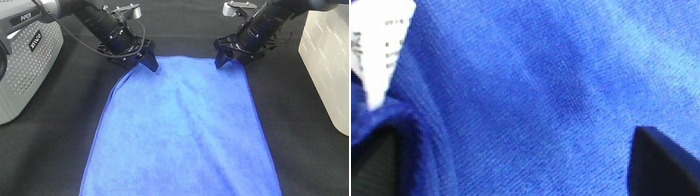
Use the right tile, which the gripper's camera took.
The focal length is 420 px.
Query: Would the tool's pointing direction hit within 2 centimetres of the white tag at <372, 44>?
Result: no
